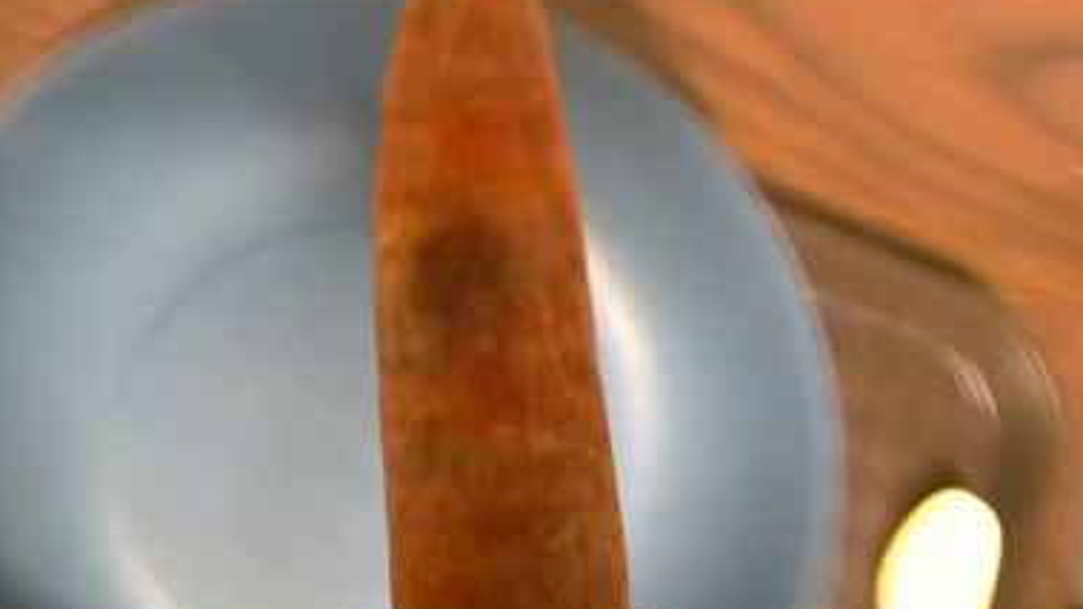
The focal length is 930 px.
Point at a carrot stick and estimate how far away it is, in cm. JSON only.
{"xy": [507, 527], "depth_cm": 8.3}
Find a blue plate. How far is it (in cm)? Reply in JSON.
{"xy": [107, 496], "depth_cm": 20.6}
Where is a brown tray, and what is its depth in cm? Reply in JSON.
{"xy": [938, 370], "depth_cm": 28.5}
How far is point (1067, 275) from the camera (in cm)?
30.3
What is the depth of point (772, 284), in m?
0.21
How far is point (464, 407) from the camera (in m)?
0.09
